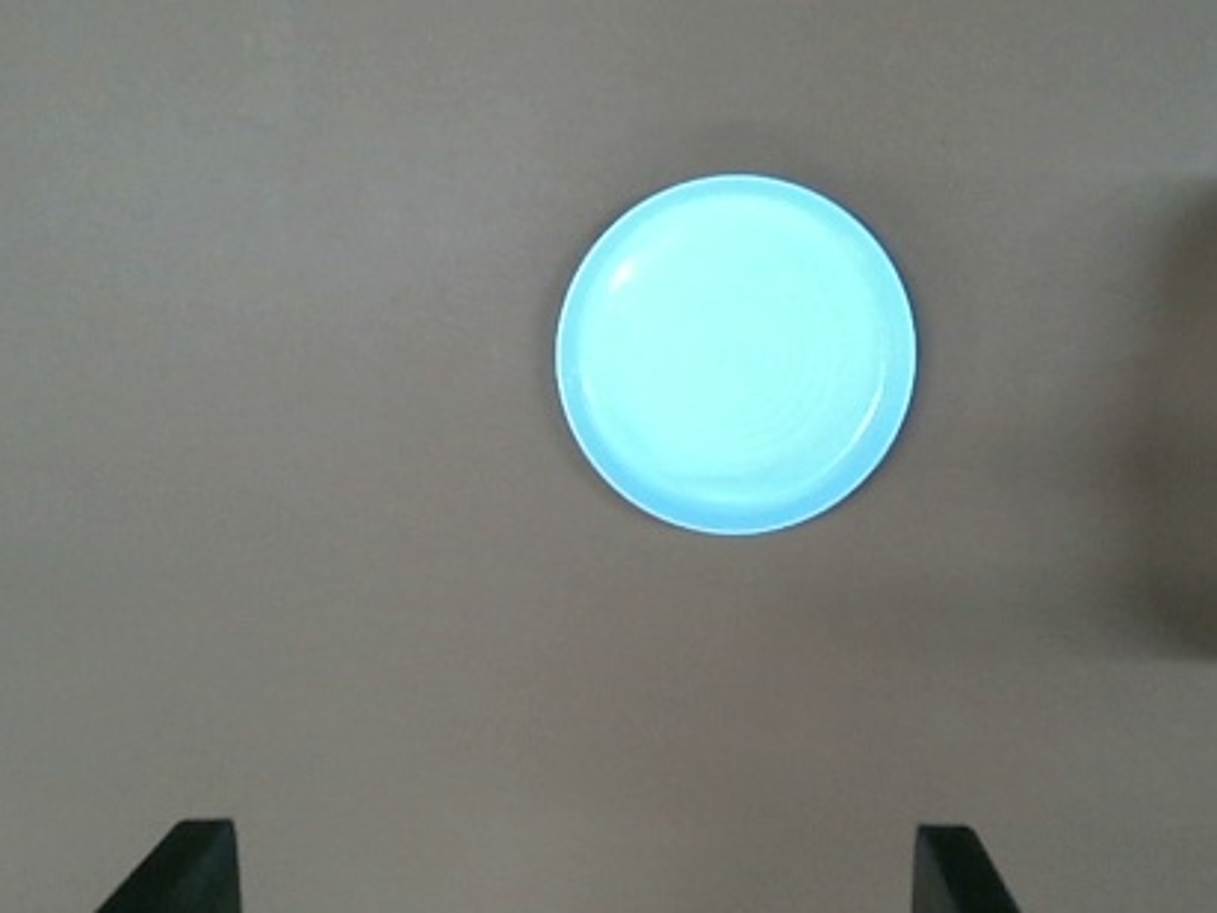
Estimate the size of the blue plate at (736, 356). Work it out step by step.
Actual size: about 18.7 cm
Edges: (556, 356), (917, 356)
Apparent size = 917 - 556 = 361 px
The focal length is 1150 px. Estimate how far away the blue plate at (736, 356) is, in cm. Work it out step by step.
Depth = focal length * actual size / apparent size = 1150 * 18.7 / 361 = 59.6 cm
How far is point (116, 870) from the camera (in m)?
0.666
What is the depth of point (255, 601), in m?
0.640
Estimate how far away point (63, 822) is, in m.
0.663
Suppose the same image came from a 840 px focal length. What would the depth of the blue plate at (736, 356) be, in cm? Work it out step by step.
Depth = focal length * actual size / apparent size = 840 * 18.7 / 361 = 43.5 cm
